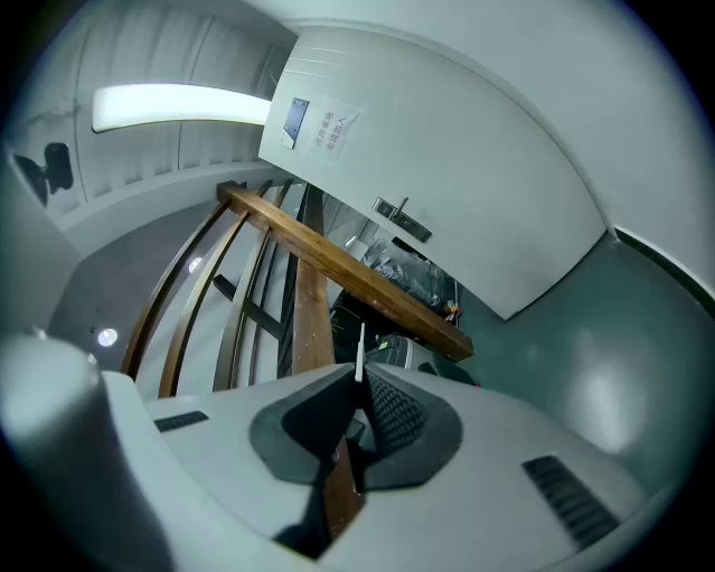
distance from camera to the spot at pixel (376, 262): 5.1 feet
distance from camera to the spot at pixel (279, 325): 6.7 feet
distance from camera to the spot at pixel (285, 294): 7.8 feet
